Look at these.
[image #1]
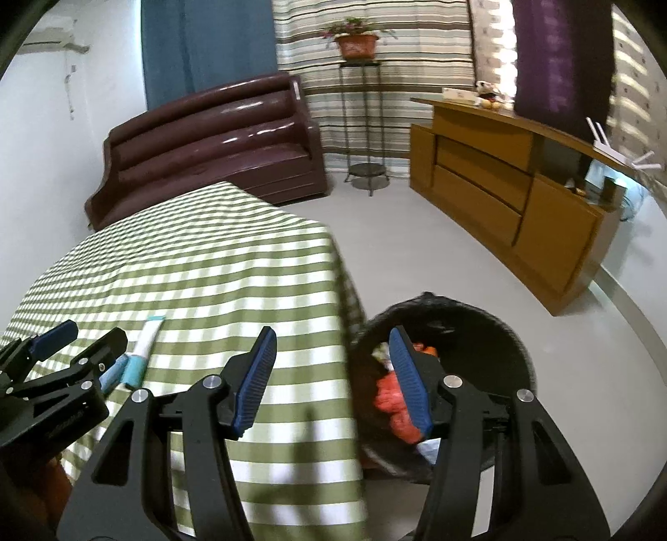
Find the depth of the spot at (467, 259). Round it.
111 cm
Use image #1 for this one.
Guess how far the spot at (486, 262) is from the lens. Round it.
108 cm
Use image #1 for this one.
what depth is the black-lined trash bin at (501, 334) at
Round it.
26 cm
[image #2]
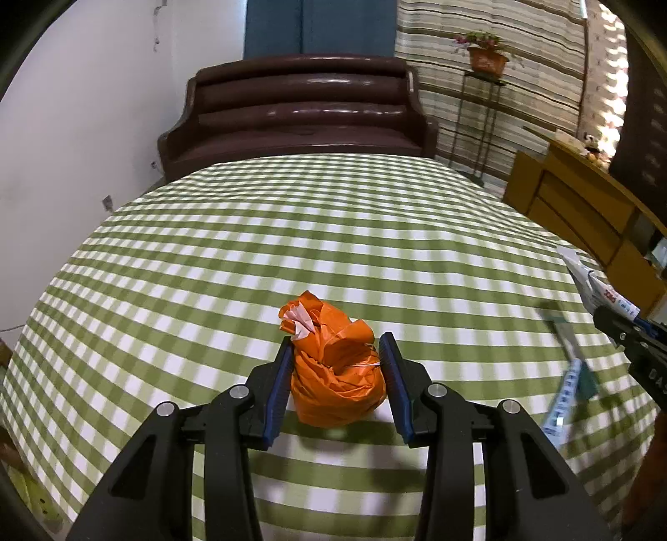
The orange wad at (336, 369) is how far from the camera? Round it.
10 cm
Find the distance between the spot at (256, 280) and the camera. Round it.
21 cm
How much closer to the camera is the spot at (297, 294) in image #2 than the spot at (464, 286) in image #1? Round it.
79 cm
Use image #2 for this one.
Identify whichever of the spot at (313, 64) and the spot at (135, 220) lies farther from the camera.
the spot at (313, 64)
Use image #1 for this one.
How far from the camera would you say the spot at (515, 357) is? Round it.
23 cm
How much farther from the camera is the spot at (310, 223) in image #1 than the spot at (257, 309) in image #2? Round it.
14 cm
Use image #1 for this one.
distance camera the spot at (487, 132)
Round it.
84 cm
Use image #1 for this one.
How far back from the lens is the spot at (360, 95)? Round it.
159 cm
